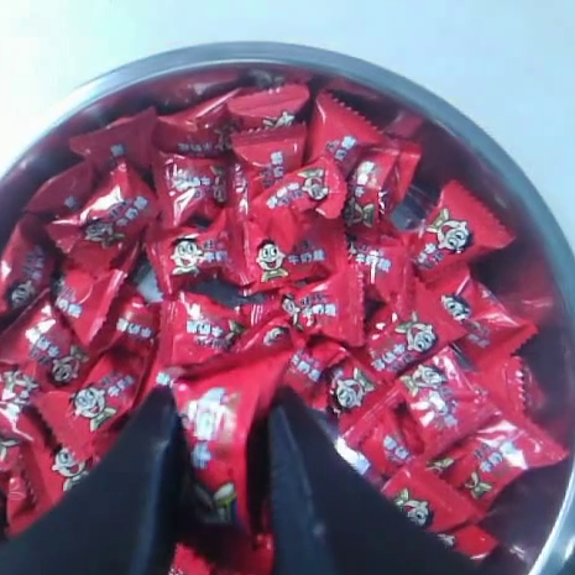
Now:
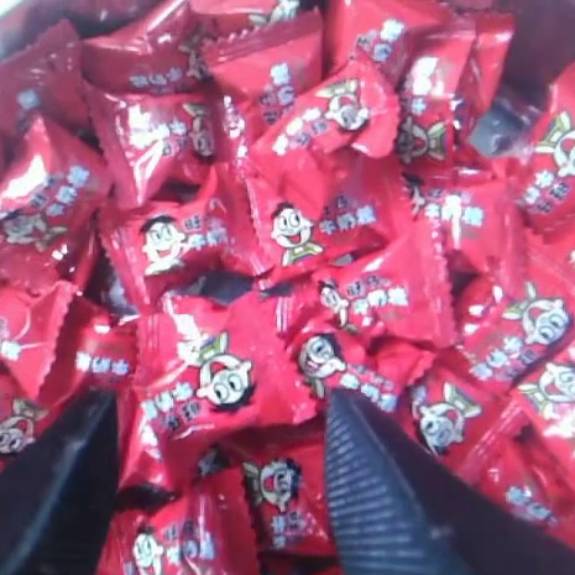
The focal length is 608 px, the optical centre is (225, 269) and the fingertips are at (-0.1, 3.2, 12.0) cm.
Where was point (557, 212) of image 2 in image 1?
[435, 269]
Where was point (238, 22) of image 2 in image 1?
[255, 122]
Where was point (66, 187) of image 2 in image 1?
[132, 208]
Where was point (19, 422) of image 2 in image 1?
[71, 360]
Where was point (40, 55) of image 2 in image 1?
[133, 124]
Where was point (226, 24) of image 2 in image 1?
[248, 122]
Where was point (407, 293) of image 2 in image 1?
[337, 309]
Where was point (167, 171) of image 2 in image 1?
[195, 208]
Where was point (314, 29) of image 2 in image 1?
[301, 134]
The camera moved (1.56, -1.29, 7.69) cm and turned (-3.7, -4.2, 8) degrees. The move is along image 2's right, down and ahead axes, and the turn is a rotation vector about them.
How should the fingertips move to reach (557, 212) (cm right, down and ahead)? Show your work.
Same point in image 1: (435, 269)
Lens distortion: small
Without the rotation = (435, 269) rotated by (3.7, 4.2, -8) degrees = (482, 196)
Parallax in x = 482 - 557 = -75 px
Pixels from centre = 482 - 225 = 257 px
Depth = (focal length · move right - pixels from centre · move ahead) / parallax = (608 · 1.56 - 257 · 7.69) / (-75) = (948.48 - 1976.33) / (-75) = -1027.85 / (-75) = 13.7 cm
Right of the camera = (x - centre x) · depth / focal length = (557 - 225) · 13.7 / 608 = 7.5 cm
Down from the camera = (y - centre y) · depth / focal length = (212 - 269) · 13.7 / 608 = -1.3 cm
From the fingertips = (right, down, depth) - fingertips = (7.5, -1.3, 13.7) - (-0.1, 3.2, 12.0) = (7.6, -4.5, 1.7) cm
Between the fingers? no
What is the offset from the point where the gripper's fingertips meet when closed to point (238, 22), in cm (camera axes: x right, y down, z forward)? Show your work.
Same point in image 1: (255, 122)
Lens distortion: small
Without the rotation = (255, 122) rotated by (3.7, 4.2, -8) degrees = (277, 73)
Parallax in y = 73 - 22 = 51 px
Pixels from centre = 73 - 269 = -196 px
Depth = (focal length · move down - pixels from centre · move ahead) / parallax = (608 · (-1.29) - (-196) · 7.69) / 51 = (-784.32 - (-1507.24)) / 51 = 722.92 / 51 = 14.2 cm
Right of the camera = (x - centre x) · depth / focal length = (238 - 225) · 14.2 / 608 = 0.3 cm
Down from the camera = (y - centre y) · depth / focal length = (22 - 269) · 14.2 / 608 = -5.8 cm
From the fingertips = (right, down, depth) - fingertips = (0.3, -5.8, 14.2) - (-0.1, 3.2, 12.0) = (0.4, -9.0, 2.2) cm
Between the fingers? no
